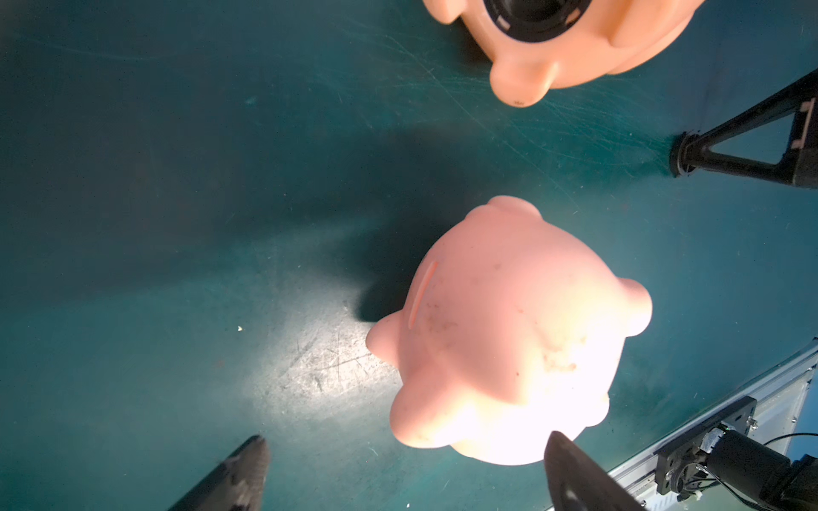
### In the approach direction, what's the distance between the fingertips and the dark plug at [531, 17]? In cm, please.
9.3

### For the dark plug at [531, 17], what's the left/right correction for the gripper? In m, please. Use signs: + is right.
0.055

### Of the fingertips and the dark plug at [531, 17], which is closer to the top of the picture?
the dark plug at [531, 17]

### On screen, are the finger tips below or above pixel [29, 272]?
below

